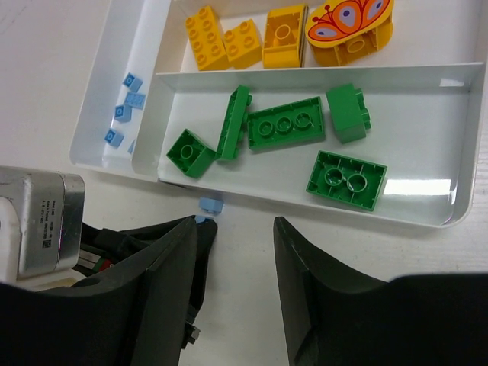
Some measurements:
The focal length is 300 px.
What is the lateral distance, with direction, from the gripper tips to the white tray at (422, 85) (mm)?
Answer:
Approximately 132 millimetres to the right.
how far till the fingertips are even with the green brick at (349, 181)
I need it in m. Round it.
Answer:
0.05 metres in the pointing direction.
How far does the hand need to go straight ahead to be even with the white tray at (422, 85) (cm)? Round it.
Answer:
11 centimetres more.
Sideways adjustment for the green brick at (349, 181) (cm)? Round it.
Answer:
Roughly 8 centimetres to the right for the green brick at (349, 181).
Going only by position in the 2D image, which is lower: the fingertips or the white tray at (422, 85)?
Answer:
The fingertips are lower in the 2D image.
